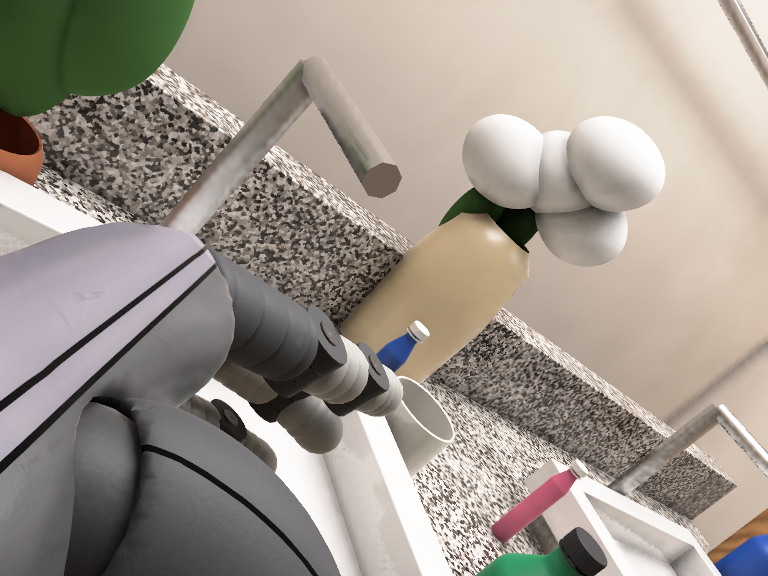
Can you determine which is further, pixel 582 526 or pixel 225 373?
pixel 582 526

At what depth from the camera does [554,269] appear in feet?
5.00

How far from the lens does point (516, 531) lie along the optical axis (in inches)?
32.79

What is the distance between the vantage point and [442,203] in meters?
1.32

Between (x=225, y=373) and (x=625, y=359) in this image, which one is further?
(x=625, y=359)

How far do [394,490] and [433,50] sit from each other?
30.49 inches

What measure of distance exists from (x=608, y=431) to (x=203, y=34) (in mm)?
950

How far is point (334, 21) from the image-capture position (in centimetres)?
105.5

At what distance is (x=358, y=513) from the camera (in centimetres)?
57.1

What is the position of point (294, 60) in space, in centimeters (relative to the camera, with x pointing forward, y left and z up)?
(107.1, 13.1, 33.2)

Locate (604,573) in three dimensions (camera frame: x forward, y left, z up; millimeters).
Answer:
(828, -249, -323)

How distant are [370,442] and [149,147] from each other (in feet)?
1.20

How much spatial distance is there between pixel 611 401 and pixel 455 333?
51.4 cm

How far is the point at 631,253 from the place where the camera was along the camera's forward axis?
5.151 ft

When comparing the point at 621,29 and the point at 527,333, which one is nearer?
the point at 527,333

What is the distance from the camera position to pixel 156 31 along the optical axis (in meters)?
0.48

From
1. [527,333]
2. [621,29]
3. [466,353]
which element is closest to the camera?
[466,353]

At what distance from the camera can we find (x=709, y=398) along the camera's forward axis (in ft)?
6.57

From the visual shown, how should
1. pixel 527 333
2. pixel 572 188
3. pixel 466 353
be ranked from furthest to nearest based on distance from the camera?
pixel 527 333, pixel 466 353, pixel 572 188

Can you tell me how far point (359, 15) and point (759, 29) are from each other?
2.464ft

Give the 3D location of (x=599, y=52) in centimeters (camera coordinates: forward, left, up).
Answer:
(123.1, -36.2, 39.5)

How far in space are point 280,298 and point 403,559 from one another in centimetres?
42.1

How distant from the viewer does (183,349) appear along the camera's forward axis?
0.10 metres
